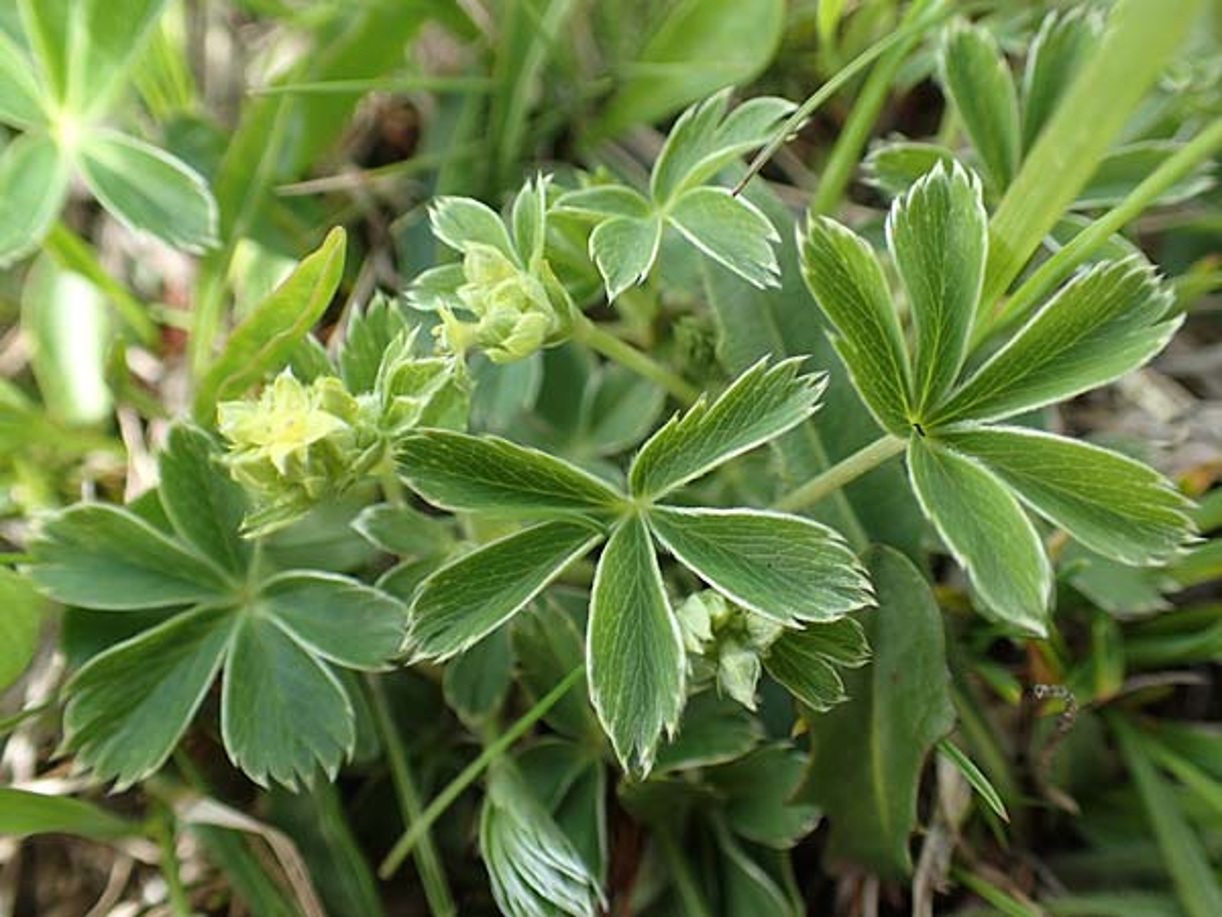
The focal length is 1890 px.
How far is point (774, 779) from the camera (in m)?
0.19
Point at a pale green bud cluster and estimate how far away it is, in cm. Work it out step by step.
Position in the image: (726, 644)
Endpoints: (695, 594), (754, 708)
Span in the image = sqrt((754 - 695)^2 + (708 - 594)^2) = 128 px
True span: about 1.1 cm
Distance from the camera = focal length * true span / span in the image = 1890 * 1.1 / 128 = 16.2 cm
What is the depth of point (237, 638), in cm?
18.5
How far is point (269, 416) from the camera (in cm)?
16.0
